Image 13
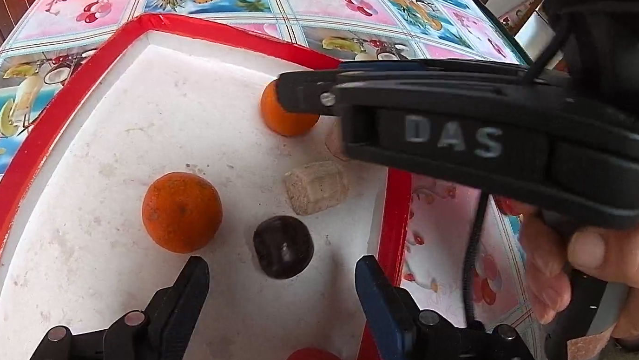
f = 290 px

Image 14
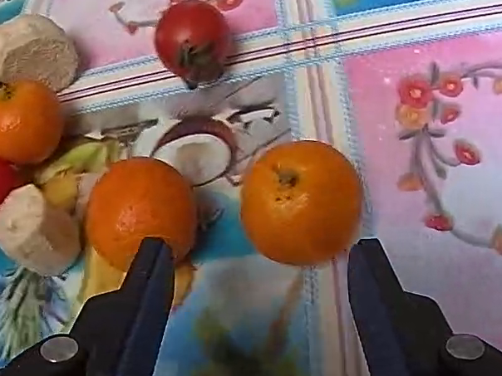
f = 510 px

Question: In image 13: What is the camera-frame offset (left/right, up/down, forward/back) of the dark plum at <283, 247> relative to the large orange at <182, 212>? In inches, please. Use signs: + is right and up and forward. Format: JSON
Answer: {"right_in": 1.6, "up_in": -0.6, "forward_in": 0.4}

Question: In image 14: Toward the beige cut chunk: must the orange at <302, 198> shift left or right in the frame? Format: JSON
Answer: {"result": "left"}

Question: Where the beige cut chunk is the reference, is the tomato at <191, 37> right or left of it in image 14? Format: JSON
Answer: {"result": "right"}

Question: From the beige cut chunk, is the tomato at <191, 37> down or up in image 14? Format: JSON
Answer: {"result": "up"}

